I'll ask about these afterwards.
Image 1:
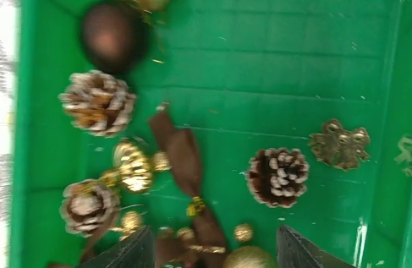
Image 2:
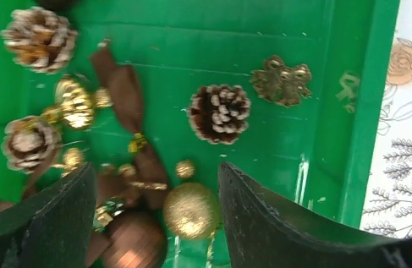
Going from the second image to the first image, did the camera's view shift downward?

no

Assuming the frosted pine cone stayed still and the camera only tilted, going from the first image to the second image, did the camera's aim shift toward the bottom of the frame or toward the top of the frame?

toward the bottom of the frame

